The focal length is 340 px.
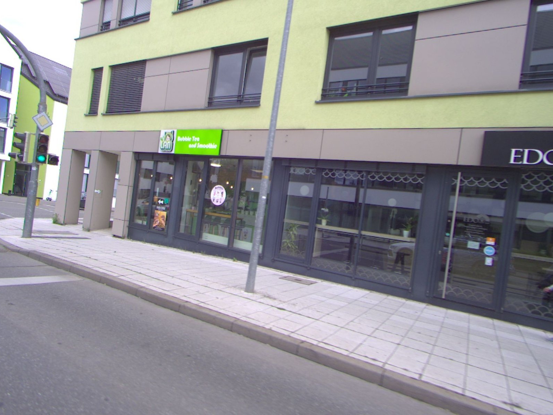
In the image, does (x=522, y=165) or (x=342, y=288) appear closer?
(x=522, y=165)

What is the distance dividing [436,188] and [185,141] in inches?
299

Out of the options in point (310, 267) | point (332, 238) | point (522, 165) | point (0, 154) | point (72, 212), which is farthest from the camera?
point (0, 154)

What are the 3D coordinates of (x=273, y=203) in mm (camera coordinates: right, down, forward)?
(-73, -108, 9608)

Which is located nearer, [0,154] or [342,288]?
[342,288]

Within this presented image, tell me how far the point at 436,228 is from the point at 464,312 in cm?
174

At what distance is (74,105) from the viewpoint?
48.7 ft

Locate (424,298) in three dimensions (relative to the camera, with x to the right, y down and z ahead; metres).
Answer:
(3.25, 1.93, 7.50)

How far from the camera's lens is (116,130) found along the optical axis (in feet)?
43.2

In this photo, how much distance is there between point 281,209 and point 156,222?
507 centimetres

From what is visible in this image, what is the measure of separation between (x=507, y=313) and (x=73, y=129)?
16374mm

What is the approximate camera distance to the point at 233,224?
10291 millimetres

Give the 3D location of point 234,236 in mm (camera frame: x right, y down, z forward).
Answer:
(-1282, 838, 10249)

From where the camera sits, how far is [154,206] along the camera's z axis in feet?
40.0

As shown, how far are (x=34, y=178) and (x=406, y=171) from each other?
47699mm

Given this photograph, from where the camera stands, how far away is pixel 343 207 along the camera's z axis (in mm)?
13753

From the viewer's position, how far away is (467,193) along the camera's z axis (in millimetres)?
10725

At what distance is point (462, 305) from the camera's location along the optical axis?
7.12 meters

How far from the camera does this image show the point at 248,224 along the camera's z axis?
12.2 m

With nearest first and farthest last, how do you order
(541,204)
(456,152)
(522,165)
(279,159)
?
(522,165) → (456,152) → (279,159) → (541,204)

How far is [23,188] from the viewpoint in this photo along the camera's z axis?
40.1 meters

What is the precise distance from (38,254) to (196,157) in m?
5.31
